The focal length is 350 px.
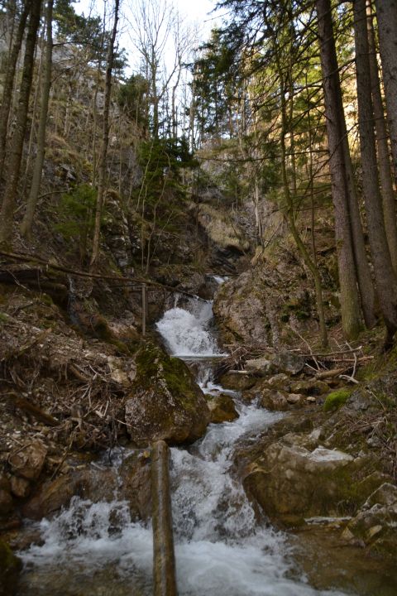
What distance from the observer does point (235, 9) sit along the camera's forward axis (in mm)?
6492

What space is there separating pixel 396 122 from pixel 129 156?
27468 millimetres

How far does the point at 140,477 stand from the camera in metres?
4.36

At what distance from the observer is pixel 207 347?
15000mm

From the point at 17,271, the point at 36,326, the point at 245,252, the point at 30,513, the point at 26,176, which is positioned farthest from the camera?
the point at 245,252

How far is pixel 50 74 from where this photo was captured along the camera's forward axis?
40.5 ft

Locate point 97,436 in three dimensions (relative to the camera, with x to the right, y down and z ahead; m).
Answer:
(-1.45, 1.99, 5.04)

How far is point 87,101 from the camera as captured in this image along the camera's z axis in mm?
32406

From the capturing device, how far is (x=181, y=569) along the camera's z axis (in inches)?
134

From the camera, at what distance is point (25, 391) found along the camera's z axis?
514 centimetres

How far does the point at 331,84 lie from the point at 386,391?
7605 mm

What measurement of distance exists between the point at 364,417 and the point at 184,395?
2.71 metres

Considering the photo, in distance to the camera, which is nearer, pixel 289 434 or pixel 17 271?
pixel 289 434

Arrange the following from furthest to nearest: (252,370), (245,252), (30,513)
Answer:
(245,252) → (252,370) → (30,513)

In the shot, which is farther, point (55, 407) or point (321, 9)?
point (321, 9)

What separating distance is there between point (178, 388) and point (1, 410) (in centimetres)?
257

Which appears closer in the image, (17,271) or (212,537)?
(212,537)

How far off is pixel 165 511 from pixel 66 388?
291 centimetres

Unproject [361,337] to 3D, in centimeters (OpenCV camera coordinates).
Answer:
(407, 98, 874)

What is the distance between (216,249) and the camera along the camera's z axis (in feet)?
87.6

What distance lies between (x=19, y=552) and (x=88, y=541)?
0.67 meters

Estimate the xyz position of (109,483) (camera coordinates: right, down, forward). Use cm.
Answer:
(-110, 230, 434)

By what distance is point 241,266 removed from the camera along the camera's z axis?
26.4 metres
